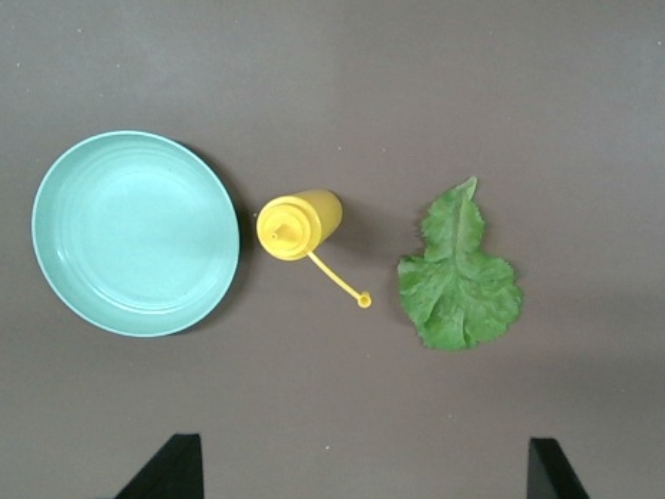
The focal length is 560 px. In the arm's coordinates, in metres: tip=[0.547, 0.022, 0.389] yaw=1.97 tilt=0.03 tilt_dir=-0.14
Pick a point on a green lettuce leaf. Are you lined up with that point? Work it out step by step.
Green lettuce leaf: pixel (459, 291)
Where the gripper would land: (398, 253)
Error right in the picture ≈ 0.059 m
Error up in the picture ≈ -0.039 m
Picture right, in the arm's axes = (cos(yaw), sin(yaw)) = (cos(1.97), sin(1.97)) = (-0.389, 0.921)
Picture up, in the arm's axes = (-sin(yaw), cos(yaw)) = (-0.921, -0.389)
Move = error right × picture right + error up × picture up = 0.059 × (-0.389, 0.921) + (-0.039) × (-0.921, -0.389) = (0.013, 0.070) m
Target = tip + move = (0.547, 0.022) + (0.013, 0.070) = (0.560, 0.092) m
Length of the move = √(0.013² + 0.070²) = 0.071 m
Lined up (within 0.02 m)? 0.071 ≥ 0.02, so no
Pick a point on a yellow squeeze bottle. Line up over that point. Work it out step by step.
Yellow squeeze bottle: pixel (297, 222)
Where the gripper would land: (398, 253)
Error right in the picture ≈ -0.068 m
Error up in the picture ≈ 0.045 m
Picture right, in the arm's axes = (cos(yaw), sin(yaw)) = (cos(1.97), sin(1.97)) = (-0.389, 0.921)
Picture up, in the arm's axes = (-sin(yaw), cos(yaw)) = (-0.921, -0.389)
Move = error right × picture right + error up × picture up = -0.068 × (-0.389, 0.921) + 0.045 × (-0.921, -0.389) = (-0.015, -0.080) m
Target = tip + move = (0.547, 0.022) + (-0.015, -0.080) = (0.532, -0.058) m
Length of the move = √((-0.015)² + (-0.080)²) = 0.081 m
Already lined up (within 0.02 m)? 0.081 ≥ 0.02, so no
